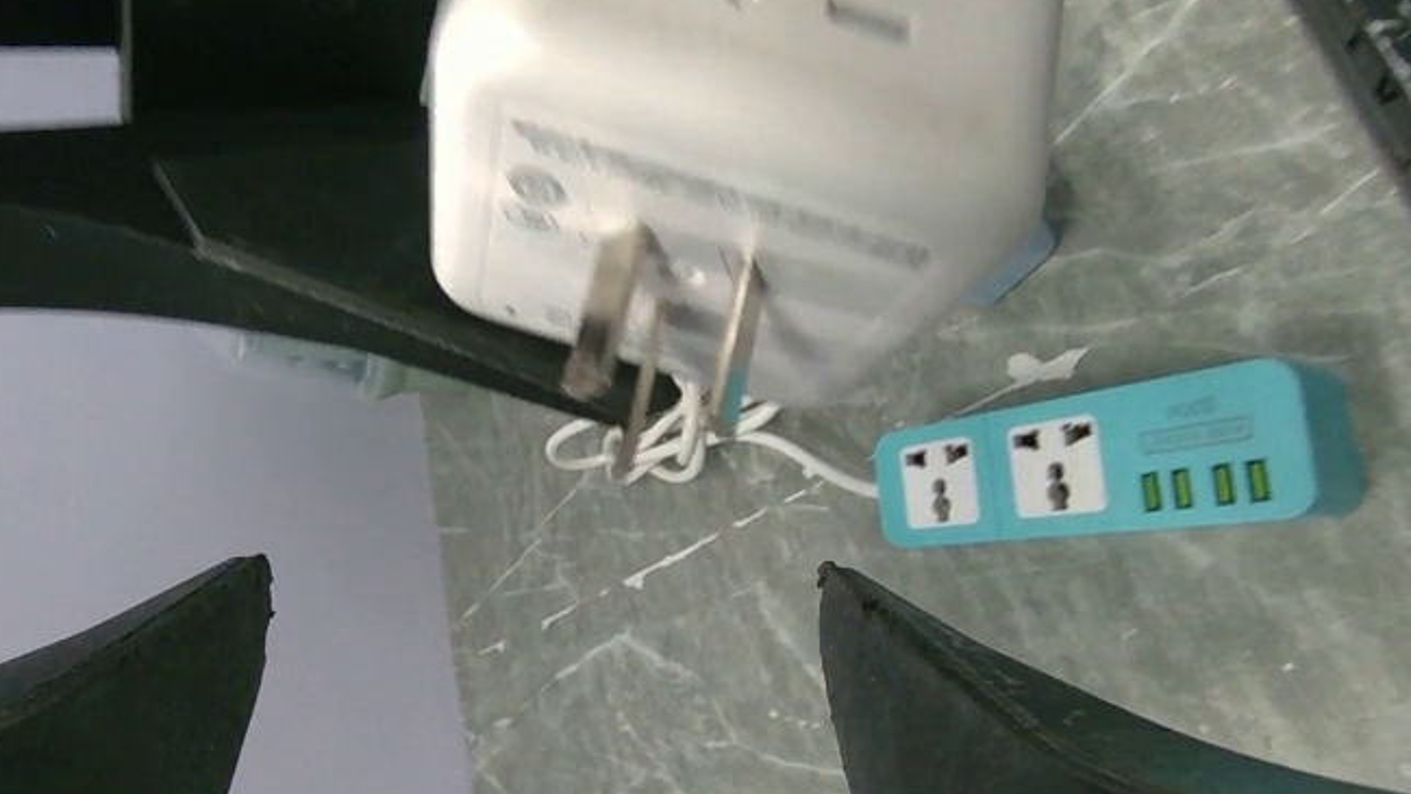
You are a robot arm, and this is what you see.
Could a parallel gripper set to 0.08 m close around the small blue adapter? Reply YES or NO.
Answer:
YES.
